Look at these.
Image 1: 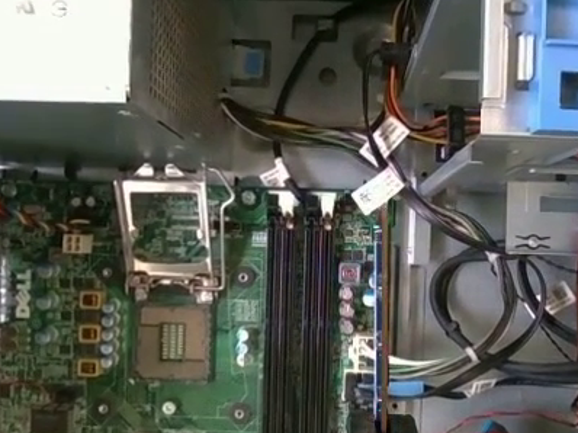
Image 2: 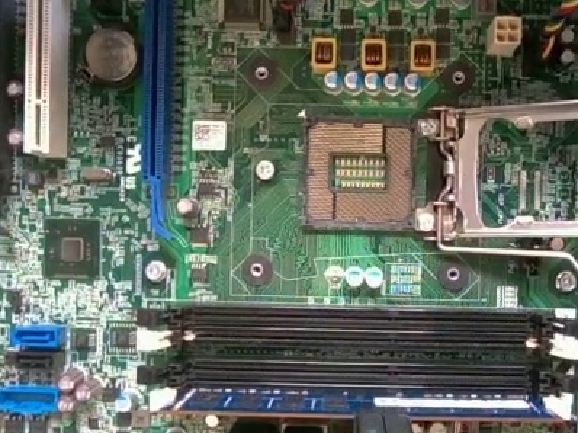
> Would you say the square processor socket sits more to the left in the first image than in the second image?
yes
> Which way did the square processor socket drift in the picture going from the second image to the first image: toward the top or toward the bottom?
toward the bottom
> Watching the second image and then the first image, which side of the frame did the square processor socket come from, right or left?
right
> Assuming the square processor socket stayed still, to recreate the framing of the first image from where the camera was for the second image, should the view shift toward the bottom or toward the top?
toward the top
